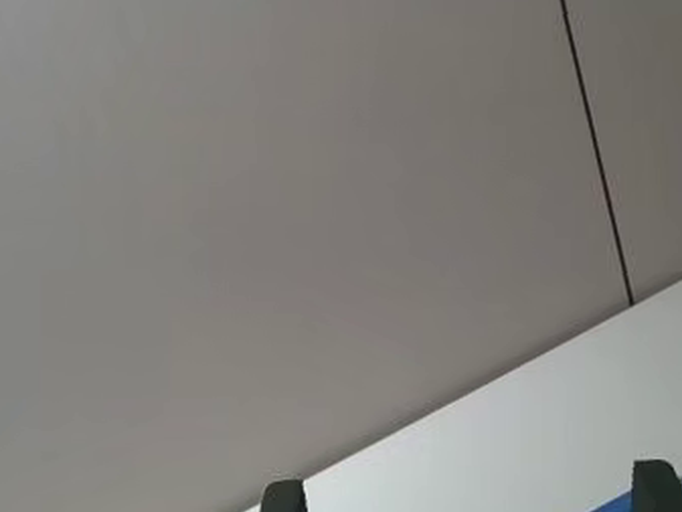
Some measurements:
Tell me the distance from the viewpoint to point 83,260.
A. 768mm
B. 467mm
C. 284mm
B
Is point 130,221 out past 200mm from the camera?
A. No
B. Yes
B
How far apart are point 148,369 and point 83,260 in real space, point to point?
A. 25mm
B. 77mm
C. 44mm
B
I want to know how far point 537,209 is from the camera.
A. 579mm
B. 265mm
A
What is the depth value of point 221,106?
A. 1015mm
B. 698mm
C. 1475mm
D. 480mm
D
